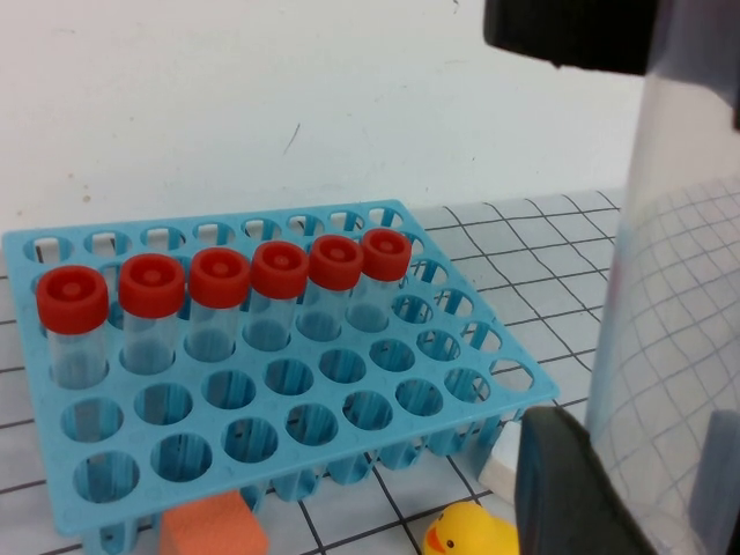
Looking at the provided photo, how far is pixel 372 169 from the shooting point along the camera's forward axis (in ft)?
1.96

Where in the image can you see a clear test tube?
(682,348)

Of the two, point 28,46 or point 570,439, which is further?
point 28,46

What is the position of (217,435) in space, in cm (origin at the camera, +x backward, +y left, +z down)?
(-33.7, 7.4, 7.2)

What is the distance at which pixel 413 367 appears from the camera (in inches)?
16.14

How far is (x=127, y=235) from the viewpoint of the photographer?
1.457 ft

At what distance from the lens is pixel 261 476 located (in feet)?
1.07

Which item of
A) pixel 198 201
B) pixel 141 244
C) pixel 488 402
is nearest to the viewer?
pixel 488 402

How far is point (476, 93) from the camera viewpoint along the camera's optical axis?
1.961 feet

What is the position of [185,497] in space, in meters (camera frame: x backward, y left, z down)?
(-0.308, 0.081, 0.093)

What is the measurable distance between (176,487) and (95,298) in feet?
0.30

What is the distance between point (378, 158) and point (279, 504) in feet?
1.03

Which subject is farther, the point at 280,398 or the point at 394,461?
the point at 394,461

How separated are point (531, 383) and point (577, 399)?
0.09 metres

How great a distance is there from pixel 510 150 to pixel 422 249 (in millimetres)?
185

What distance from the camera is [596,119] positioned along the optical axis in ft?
2.29

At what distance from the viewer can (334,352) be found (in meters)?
0.41

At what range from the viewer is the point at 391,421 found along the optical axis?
0.37 meters
